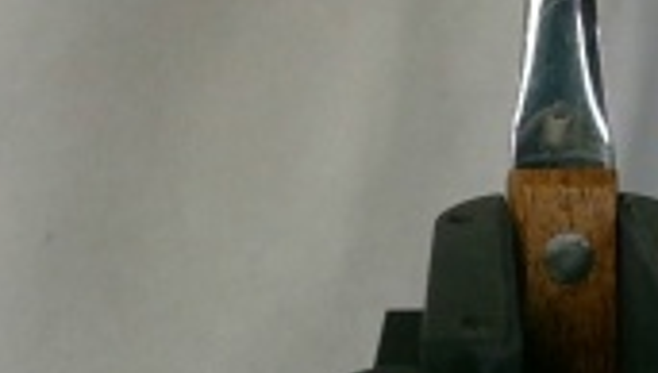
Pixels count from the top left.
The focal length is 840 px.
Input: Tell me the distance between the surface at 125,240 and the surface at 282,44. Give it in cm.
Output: about 4.7 cm
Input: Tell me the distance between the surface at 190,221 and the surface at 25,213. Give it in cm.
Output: about 3.2 cm
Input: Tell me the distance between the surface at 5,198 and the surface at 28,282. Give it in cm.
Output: about 1.7 cm
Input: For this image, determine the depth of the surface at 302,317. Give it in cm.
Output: about 15.3 cm
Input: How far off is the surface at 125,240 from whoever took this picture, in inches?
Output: about 6.5 in
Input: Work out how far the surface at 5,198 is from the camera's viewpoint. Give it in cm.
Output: about 17.2 cm
